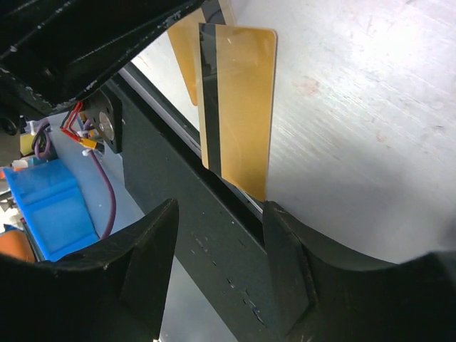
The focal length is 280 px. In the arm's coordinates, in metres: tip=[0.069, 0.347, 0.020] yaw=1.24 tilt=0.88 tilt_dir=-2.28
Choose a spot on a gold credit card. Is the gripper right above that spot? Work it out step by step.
Gold credit card: at (235, 74)
Where the gripper would land: (247, 190)
Offset right in the image ≈ -0.012 m
Offset up in the image ≈ 0.063 m
Image right, in the arm's axes = (cos(yaw), sin(yaw)) = (cos(1.24), sin(1.24)) = (0.325, 0.946)
Image up, in the arm's axes = (-sin(yaw), cos(yaw)) = (-0.946, 0.325)
Move = offset right × image right + offset up × image up = -0.012 × (0.325, 0.946) + 0.063 × (-0.946, 0.325) = (-0.063, 0.009) m
Target = tip + move = (0.069, 0.347) + (-0.063, 0.009) = (0.006, 0.356) m
Length of the move = √((-0.063)² + 0.009²) = 0.064 m
Lined up (within 0.02 m)? 0.064 ≥ 0.02, so no
